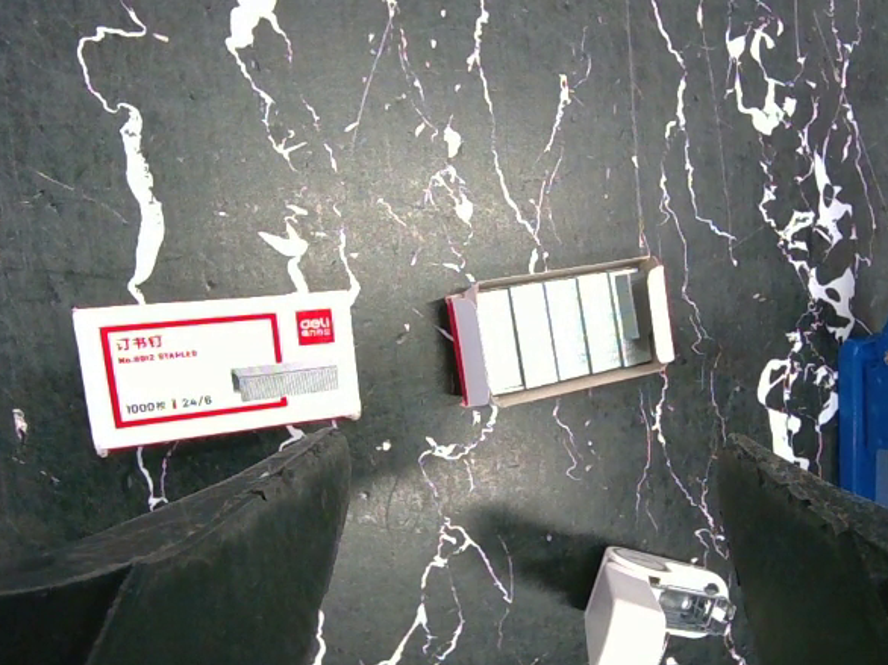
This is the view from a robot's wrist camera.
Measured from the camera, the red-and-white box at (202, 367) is 176 millimeters away.
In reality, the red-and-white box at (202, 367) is 36 millimeters wide.
